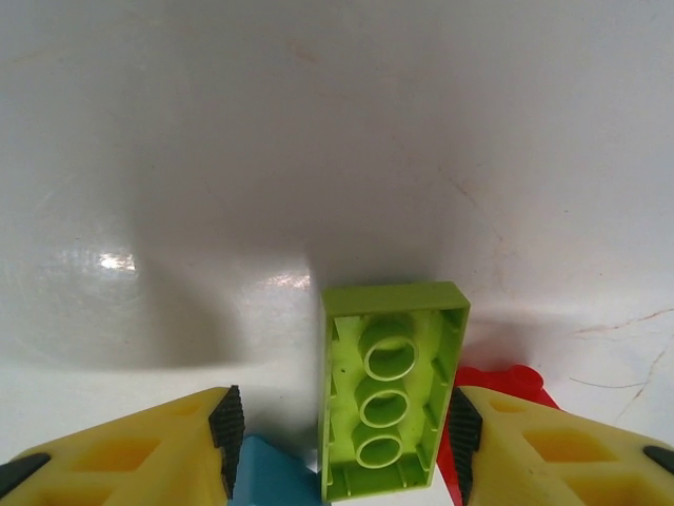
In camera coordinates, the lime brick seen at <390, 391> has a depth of 10.1 centimetres.
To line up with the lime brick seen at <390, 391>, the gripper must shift right.
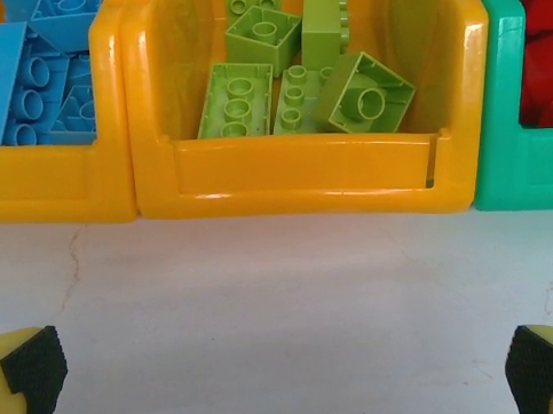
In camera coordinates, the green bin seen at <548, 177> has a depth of 15.3 centimetres.
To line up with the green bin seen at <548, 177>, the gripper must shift right.
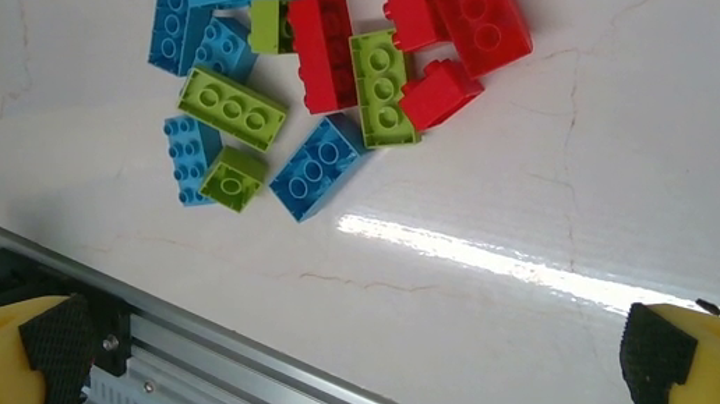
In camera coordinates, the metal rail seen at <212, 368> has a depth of 42.8 centimetres.
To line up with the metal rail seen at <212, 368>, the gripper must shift left.
